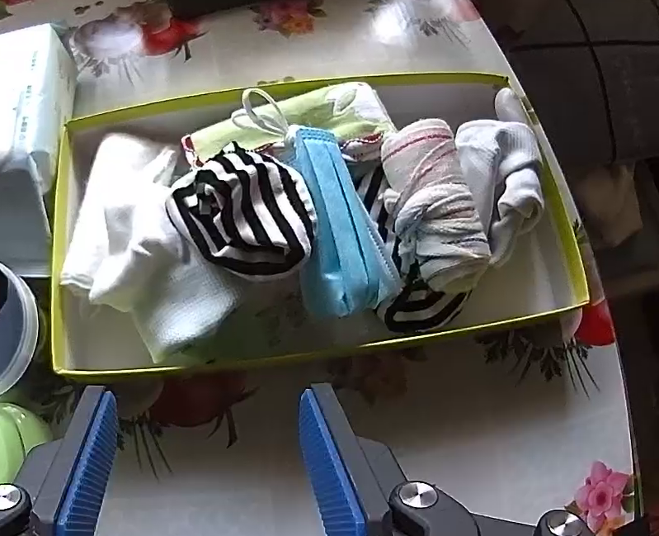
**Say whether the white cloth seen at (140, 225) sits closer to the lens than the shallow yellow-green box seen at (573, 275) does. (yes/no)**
yes

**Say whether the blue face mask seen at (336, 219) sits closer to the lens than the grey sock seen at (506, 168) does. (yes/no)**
yes

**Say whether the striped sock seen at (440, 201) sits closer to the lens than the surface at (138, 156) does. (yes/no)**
yes

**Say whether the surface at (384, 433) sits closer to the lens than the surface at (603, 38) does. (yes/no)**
yes

